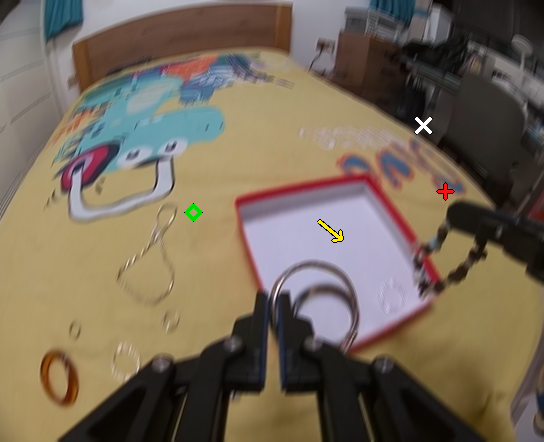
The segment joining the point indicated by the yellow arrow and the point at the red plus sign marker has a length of 308 mm.
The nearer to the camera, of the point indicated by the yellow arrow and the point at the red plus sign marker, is the point indicated by the yellow arrow.
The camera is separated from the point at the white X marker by 1526 mm.
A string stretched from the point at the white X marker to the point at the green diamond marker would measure 2014 mm.
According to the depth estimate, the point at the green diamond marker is 317 mm from the camera.
